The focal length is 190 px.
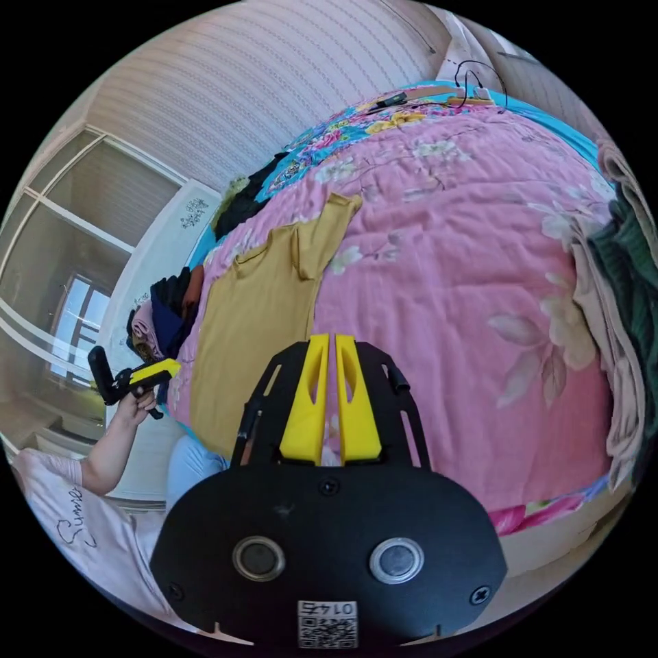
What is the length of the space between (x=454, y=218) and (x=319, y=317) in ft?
0.75

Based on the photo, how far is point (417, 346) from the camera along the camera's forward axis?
0.18 metres

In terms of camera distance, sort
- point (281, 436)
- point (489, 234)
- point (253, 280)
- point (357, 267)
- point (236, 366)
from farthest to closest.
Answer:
point (253, 280) → point (236, 366) → point (357, 267) → point (489, 234) → point (281, 436)

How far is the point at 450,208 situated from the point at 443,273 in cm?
11.4

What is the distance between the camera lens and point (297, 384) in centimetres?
8.4

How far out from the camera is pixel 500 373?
0.13m

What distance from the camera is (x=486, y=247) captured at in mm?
158

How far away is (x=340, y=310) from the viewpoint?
0.25m

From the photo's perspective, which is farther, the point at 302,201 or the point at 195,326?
the point at 195,326

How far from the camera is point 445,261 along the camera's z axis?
18.5 centimetres

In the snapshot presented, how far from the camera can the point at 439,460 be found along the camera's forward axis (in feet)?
0.44

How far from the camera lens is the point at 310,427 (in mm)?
67

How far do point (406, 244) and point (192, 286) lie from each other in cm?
82.7

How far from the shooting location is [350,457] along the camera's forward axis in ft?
0.19

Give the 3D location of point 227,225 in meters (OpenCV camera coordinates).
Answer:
(-0.559, -0.602, 0.846)

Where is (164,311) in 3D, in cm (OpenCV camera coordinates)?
(-65.9, -10.3, 58.8)

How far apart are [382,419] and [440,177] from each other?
1.204 ft

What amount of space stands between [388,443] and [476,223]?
0.26m

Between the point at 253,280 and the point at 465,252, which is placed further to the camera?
the point at 253,280

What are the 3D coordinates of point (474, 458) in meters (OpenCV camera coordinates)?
(0.122, 0.103, 0.118)

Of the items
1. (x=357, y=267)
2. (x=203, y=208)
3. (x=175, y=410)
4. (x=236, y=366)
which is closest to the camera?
(x=357, y=267)

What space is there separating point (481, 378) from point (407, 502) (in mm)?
149

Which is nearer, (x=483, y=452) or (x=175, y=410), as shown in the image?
(x=483, y=452)
